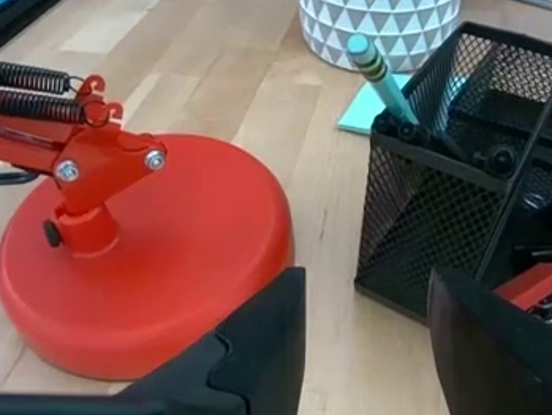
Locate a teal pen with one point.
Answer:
(377, 75)

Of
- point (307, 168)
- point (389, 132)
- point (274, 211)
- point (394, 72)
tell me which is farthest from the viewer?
point (394, 72)

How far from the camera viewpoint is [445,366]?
3.62 inches

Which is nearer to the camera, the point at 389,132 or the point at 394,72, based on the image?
the point at 389,132

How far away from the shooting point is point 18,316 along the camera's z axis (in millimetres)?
225

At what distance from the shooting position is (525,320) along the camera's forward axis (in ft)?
0.25

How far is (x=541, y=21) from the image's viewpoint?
447 millimetres

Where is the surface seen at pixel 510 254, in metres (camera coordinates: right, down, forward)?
(0.119, 0.024, 0.252)

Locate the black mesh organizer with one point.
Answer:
(510, 182)

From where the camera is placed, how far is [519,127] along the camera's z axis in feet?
0.83

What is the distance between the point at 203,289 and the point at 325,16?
0.25 meters

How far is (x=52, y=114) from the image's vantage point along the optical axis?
0.20 meters

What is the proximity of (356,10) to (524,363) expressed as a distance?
348 mm

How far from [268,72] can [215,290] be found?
0.23 meters

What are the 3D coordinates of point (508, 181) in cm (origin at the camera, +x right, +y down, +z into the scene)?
(7.6, -0.9, 16.3)

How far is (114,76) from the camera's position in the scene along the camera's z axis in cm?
40.9

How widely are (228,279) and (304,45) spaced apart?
26.9 centimetres

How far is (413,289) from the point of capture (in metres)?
0.23

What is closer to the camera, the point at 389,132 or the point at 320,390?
the point at 389,132
